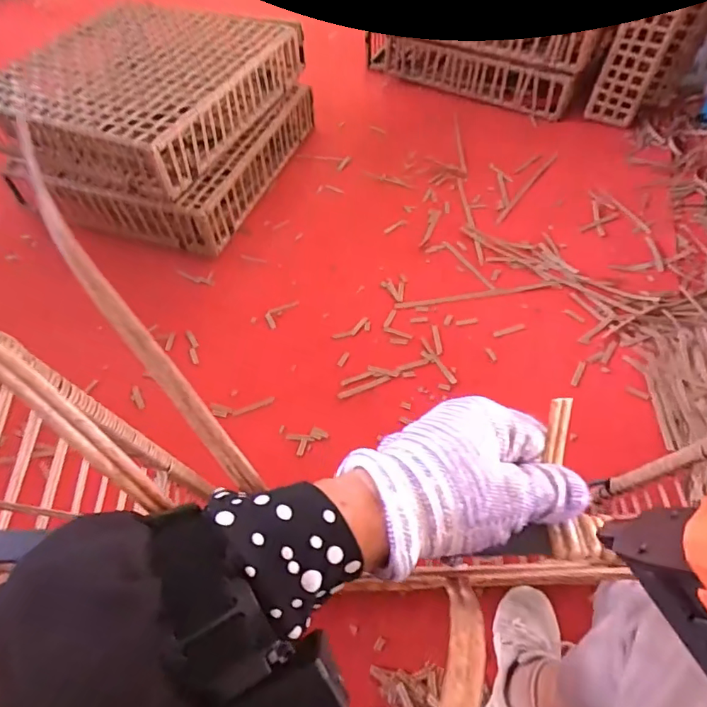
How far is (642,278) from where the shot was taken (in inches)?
45.22

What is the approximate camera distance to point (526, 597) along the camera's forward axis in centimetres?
74.6

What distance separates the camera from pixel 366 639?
2.411 feet

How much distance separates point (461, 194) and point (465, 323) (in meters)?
0.466

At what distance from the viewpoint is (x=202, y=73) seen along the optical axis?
1168mm

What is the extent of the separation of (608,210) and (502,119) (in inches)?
19.73

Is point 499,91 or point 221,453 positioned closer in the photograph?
point 221,453

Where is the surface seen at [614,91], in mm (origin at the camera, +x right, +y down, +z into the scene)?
(757, -763, 1452)

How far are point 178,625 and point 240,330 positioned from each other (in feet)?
3.167

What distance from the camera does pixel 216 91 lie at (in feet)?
3.697

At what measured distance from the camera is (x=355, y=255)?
1.219 m

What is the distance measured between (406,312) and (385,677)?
680 millimetres

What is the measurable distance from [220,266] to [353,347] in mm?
412

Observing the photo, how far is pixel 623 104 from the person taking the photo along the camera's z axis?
4.821ft

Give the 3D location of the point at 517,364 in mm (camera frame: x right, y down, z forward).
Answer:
(340, 21, 1043)

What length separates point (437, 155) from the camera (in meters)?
1.475

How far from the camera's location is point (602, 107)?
58.82 inches

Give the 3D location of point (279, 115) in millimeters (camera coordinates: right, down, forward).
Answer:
(-207, -657, 1336)

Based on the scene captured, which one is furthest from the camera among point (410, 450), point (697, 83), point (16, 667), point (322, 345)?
point (697, 83)

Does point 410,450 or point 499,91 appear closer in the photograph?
point 410,450

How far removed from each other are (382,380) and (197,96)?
2.565 feet

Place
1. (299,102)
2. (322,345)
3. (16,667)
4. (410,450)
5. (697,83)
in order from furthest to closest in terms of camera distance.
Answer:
(697,83) > (299,102) > (322,345) > (410,450) > (16,667)

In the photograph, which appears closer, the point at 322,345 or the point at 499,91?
the point at 322,345
